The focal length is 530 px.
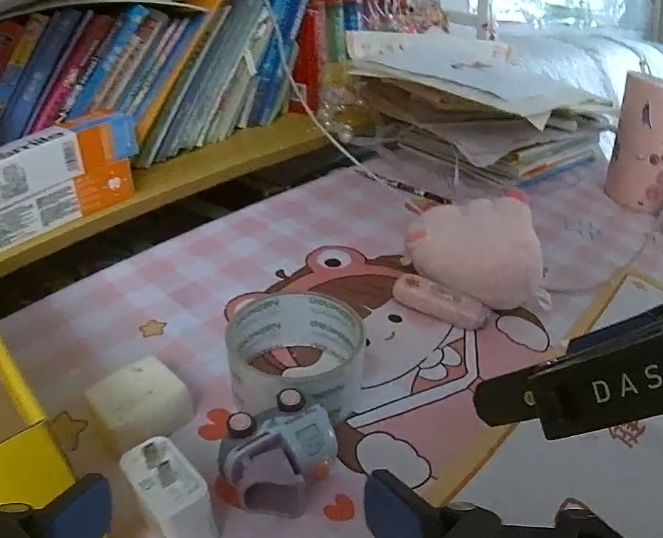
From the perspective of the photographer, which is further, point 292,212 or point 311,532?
point 292,212

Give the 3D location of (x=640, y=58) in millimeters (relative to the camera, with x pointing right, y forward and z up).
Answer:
(1194, 1666, 832)

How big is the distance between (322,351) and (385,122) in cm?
39.8

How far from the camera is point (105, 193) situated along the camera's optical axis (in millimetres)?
447

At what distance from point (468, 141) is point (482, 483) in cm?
39.0

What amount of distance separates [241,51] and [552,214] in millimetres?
382

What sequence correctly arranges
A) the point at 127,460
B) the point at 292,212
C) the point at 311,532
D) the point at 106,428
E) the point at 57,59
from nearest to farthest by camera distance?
1. the point at 127,460
2. the point at 311,532
3. the point at 106,428
4. the point at 57,59
5. the point at 292,212

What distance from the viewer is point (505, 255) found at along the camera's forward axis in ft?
1.184

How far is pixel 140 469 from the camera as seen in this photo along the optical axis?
0.211 meters

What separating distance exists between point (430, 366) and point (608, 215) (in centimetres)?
36.2

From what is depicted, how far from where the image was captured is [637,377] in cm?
11.4

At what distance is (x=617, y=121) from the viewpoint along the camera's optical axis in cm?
61.9

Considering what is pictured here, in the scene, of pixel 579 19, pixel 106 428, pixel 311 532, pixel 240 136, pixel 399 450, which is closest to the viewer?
pixel 311 532

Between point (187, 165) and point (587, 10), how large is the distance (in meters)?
1.968

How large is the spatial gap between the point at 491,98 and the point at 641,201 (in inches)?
10.28

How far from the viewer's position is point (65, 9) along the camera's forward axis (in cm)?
40.6

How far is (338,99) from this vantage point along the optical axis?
672mm

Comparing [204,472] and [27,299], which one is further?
[27,299]

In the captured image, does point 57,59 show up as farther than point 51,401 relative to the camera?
Yes

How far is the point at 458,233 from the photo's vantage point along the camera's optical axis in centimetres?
38.2

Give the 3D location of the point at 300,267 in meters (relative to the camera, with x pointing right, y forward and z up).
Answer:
(-0.026, 0.442, 0.001)

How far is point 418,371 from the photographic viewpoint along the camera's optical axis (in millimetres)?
341

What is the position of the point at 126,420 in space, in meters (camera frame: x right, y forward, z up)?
(-0.110, 0.263, -0.081)
